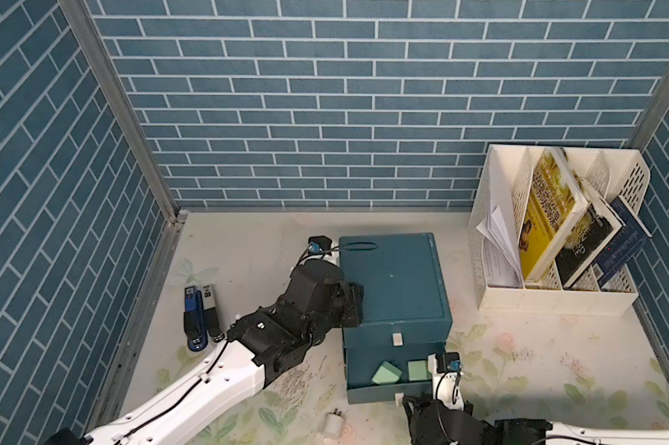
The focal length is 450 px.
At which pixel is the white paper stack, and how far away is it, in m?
(501, 253), 0.876 m
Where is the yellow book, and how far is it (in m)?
(556, 202), 0.945 m
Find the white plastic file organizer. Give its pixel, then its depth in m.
(554, 229), 0.944 m
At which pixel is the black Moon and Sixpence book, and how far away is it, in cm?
(598, 224), 94.6 cm
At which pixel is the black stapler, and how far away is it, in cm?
(209, 302), 101.5 cm
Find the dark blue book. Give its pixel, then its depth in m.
(632, 234), 0.976 m
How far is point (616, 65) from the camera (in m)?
0.964
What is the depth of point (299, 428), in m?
0.866
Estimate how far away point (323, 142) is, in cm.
110.6
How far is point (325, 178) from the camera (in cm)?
119.6
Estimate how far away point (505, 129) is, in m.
1.078
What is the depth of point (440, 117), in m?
1.050
